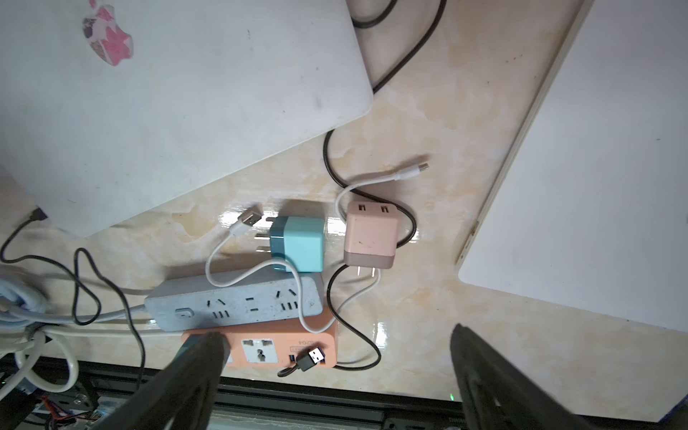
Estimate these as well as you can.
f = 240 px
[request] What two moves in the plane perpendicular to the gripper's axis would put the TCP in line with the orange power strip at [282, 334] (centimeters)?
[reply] Move the gripper 5.5 centimeters left and 12.2 centimeters down.
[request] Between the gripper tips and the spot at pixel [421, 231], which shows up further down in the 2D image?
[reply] In the 2D image, the gripper tips appear further down.
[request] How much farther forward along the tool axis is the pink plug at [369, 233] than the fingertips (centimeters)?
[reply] I'd say 10.3 centimeters.
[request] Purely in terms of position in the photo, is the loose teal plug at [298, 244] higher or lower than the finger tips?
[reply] In the photo, the loose teal plug at [298, 244] appears higher than the finger tips.
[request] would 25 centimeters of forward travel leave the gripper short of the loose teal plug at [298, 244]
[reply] no
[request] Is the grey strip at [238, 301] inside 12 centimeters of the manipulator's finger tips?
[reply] no
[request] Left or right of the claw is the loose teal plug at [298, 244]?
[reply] Left!
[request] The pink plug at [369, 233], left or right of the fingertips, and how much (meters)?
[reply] Roughly 0.025 meters right.
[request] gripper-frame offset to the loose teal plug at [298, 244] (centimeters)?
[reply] The hand-frame displacement from the fingertips to the loose teal plug at [298, 244] is 3.4 centimeters left, 2.7 centimeters down and 10.6 centimeters forward.
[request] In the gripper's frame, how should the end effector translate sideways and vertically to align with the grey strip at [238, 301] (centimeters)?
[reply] The sideways and vertical offset from the gripper's axis to the grey strip at [238, 301] is 9.5 centimeters left and 8.9 centimeters down.
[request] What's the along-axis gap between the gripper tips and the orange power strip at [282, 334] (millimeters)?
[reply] Approx. 99 millimeters.
